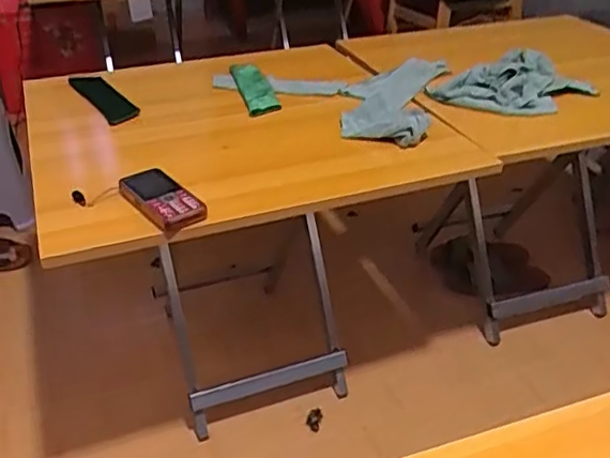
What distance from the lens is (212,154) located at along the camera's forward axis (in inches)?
36.38

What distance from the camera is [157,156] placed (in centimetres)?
97.6

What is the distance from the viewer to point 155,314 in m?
1.540

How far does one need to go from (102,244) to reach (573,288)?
102.3cm

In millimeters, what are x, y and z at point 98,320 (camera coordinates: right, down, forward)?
(-511, 227, 1584)

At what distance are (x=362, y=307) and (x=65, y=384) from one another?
76.5 centimetres

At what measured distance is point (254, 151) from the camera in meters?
0.957

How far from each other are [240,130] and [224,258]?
0.409 metres

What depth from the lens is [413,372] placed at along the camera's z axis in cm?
128.4

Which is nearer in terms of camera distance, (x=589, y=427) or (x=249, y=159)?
(x=589, y=427)

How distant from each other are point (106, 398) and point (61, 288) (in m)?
0.293

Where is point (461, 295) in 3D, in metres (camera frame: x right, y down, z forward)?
(0.382, 0.163, 1.567)

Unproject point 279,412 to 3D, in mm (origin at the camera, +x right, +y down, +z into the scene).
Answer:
(-47, 341, 1188)

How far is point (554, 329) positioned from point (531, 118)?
22.47 inches

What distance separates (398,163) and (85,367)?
1043mm

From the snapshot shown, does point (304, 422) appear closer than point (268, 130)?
No

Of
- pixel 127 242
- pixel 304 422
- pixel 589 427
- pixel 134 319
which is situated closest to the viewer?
pixel 589 427

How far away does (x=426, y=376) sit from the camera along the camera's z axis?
1.284 metres

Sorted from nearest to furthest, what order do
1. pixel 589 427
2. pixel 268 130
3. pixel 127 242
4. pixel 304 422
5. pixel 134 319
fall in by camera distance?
pixel 589 427
pixel 127 242
pixel 268 130
pixel 304 422
pixel 134 319

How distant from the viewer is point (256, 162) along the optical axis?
93.1 centimetres

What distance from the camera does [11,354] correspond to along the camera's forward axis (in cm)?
161.3

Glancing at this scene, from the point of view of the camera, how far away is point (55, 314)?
1591mm

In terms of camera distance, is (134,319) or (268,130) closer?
(268,130)
